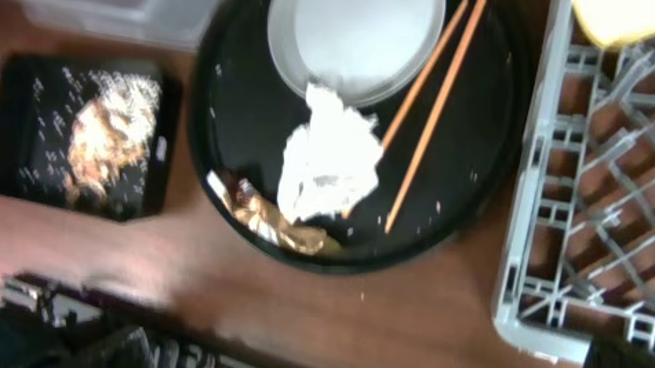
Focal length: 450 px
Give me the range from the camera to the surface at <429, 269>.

41.8 centimetres

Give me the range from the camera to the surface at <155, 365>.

48.8 centimetres

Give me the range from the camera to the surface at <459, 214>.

40.3 centimetres

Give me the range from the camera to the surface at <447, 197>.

41.3 centimetres

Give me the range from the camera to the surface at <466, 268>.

40.5 centimetres

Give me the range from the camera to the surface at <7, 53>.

67.8 centimetres

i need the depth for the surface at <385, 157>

44.0 centimetres

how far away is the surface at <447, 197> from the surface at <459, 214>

2.0 centimetres

